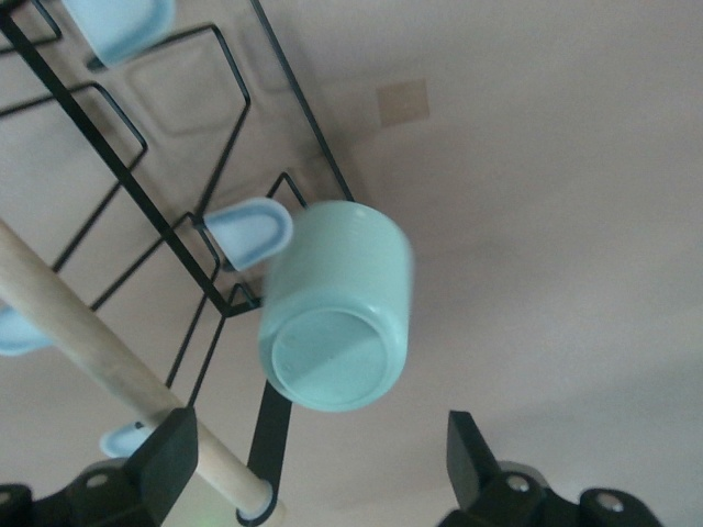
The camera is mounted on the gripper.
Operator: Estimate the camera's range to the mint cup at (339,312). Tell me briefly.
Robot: 17.2 centimetres or so.
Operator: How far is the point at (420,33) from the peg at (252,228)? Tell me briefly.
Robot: ~17.0 centimetres
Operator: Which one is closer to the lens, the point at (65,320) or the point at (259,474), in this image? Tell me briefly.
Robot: The point at (65,320) is nearer.
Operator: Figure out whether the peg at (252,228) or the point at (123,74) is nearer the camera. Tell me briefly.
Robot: It looks like the peg at (252,228) is nearer.
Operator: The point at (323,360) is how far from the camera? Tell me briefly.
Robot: Roughly 18.4 centimetres.
